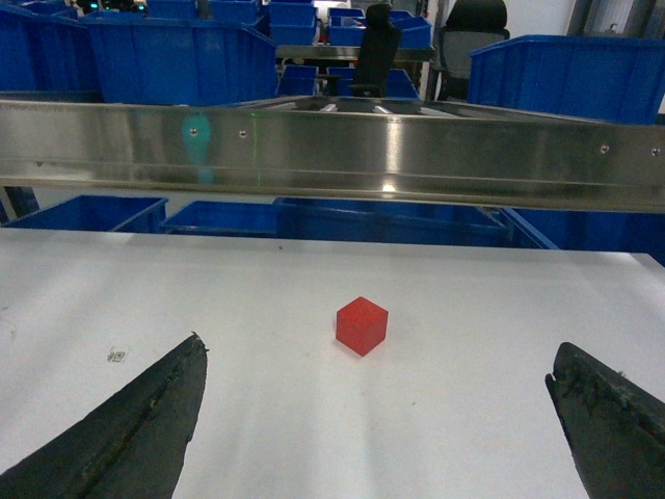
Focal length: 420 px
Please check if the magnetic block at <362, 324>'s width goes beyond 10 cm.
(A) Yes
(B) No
(B) No
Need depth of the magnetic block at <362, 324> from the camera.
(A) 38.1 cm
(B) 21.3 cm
(A) 38.1 cm
